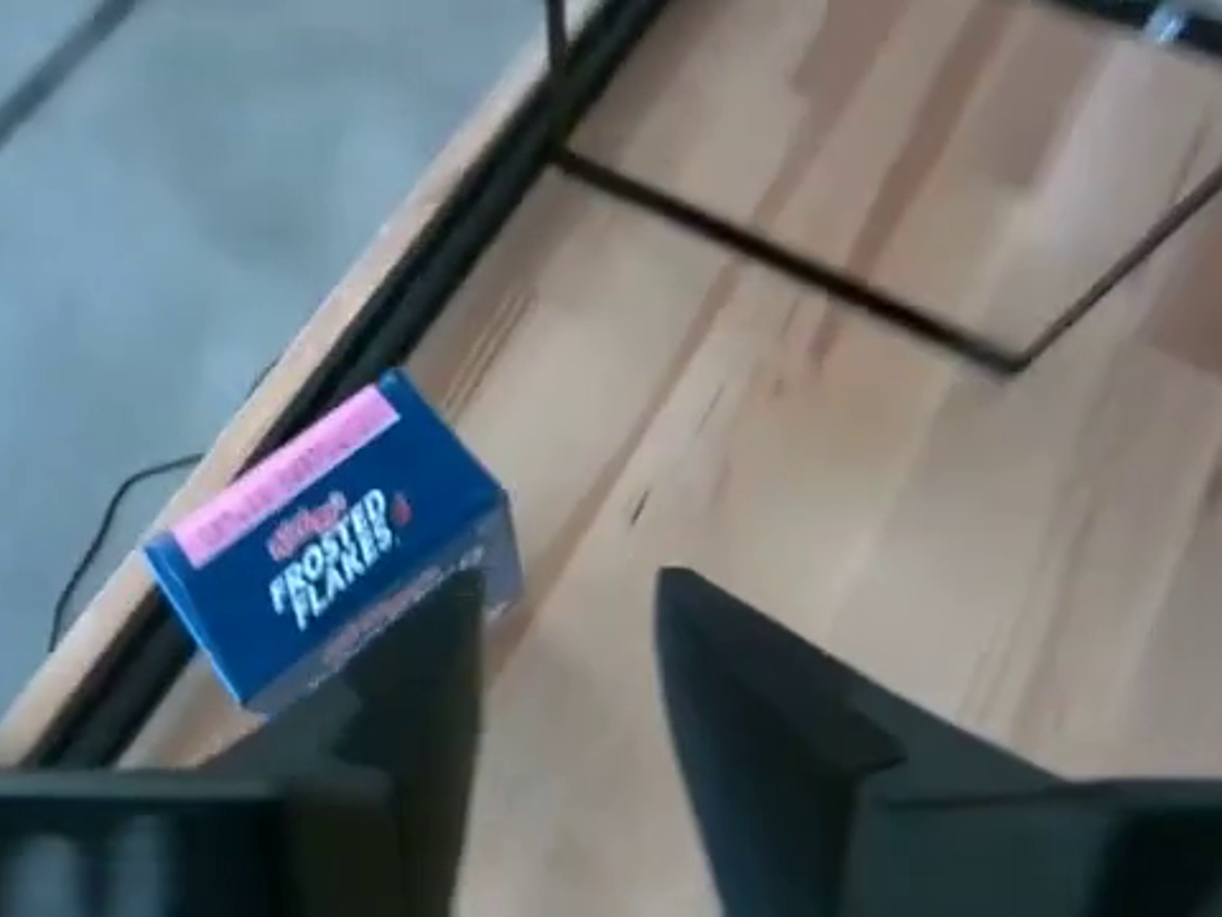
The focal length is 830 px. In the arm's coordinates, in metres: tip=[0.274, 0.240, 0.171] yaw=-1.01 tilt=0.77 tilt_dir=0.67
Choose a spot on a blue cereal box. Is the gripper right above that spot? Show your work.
Blue cereal box: pixel (362, 513)
Going straight down, the gripper lands at: (596, 740)
Offset right in the picture ~ -0.050 m
Offset up in the picture ~ 0.040 m
Picture right, in the arm's axes = (cos(yaw), sin(yaw)) = (cos(-1.01), sin(-1.01)) = (0.532, -0.847)
Picture up, in the arm's axes = (-sin(yaw), cos(yaw)) = (0.847, 0.532)
Move = offset right * picture right + offset up * picture up = -0.050 * (0.532, -0.847) + 0.040 * (0.847, 0.532) = (0.007, 0.064) m
New position = tip + move = (0.274, 0.240) + (0.007, 0.064) = (0.281, 0.304) m
Length of the move = sqrt(0.007**2 + 0.064**2) = 0.064 m
Lined up (within 0.02 m)? 0.064 >= 0.02, so no
